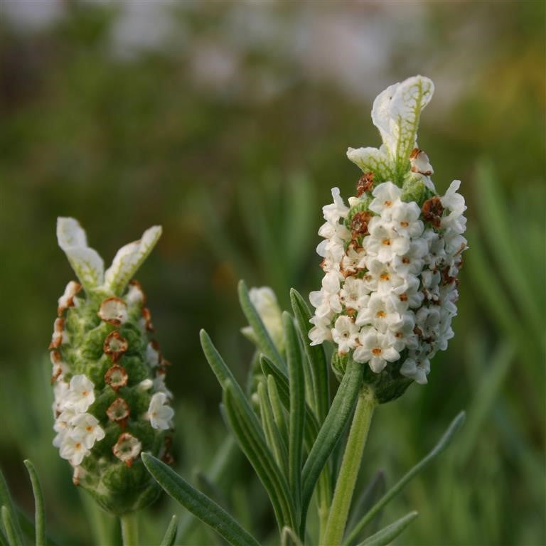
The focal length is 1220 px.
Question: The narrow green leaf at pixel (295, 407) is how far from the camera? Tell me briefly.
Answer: Estimated at 7.3 inches.

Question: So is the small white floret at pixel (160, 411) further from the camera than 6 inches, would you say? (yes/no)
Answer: Yes.

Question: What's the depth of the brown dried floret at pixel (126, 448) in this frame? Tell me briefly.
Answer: Approximately 7.8 inches.

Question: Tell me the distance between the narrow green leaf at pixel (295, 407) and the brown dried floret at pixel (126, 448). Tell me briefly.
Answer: Close to 1.2 inches.

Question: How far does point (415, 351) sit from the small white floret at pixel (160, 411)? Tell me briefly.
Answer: Around 1.7 inches.

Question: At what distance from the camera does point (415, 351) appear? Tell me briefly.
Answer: The depth is 7.2 inches.

